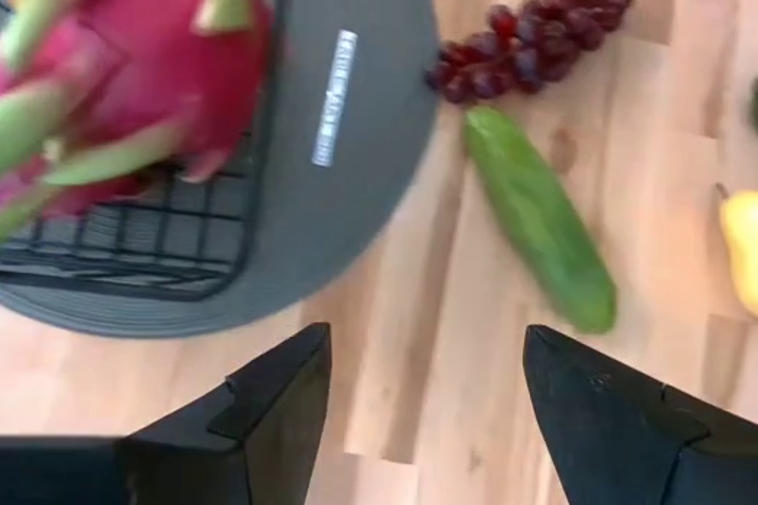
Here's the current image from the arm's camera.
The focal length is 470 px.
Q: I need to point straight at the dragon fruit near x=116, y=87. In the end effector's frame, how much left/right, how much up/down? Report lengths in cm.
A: left 11.4 cm, then up 5.8 cm
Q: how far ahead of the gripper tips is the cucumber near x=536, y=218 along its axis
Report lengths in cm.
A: 17.7 cm
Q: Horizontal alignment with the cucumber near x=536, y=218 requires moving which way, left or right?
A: right
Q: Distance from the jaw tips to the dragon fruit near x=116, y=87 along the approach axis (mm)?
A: 89 mm
